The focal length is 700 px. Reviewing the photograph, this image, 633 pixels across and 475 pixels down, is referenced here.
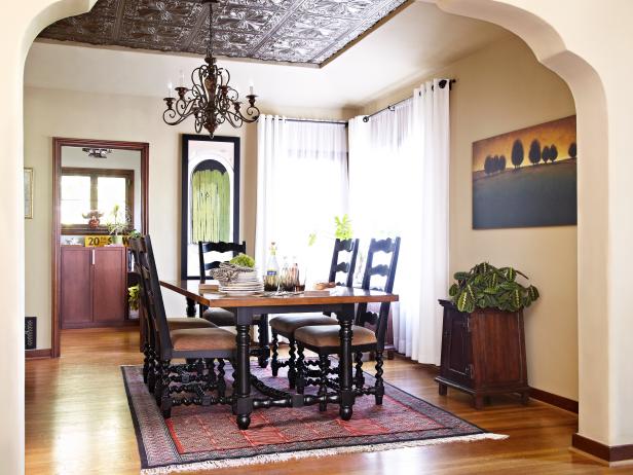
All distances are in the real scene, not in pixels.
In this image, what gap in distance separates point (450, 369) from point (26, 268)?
405 cm

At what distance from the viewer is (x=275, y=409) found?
174 inches

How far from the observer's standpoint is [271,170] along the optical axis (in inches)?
288

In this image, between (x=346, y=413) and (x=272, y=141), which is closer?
(x=346, y=413)

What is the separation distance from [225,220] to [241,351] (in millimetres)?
3591

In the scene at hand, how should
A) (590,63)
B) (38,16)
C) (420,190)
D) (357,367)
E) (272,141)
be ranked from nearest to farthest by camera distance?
(38,16) < (590,63) < (357,367) < (420,190) < (272,141)

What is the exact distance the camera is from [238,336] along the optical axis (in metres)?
3.92

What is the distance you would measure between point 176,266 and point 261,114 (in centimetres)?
184

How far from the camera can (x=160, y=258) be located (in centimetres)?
719

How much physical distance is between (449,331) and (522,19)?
7.15 feet

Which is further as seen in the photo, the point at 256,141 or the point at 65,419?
the point at 256,141

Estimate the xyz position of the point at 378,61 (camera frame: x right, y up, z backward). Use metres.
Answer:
(0.52, 1.47, -5.81)

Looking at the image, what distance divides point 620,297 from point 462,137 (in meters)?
2.39

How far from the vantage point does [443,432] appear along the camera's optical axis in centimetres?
388

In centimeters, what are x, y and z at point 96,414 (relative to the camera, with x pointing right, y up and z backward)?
(-136, -110, -430)

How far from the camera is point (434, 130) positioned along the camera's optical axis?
578 cm

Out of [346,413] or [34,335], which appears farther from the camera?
[34,335]

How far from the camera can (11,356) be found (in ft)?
8.59

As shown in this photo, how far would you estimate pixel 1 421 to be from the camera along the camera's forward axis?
8.46ft

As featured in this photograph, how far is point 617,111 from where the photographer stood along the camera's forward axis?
3.51 metres

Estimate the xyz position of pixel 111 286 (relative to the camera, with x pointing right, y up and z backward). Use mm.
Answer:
(-2672, -636, -9062)

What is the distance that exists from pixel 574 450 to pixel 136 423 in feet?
7.99

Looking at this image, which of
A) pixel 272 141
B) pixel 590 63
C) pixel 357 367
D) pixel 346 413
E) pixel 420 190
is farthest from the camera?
pixel 272 141
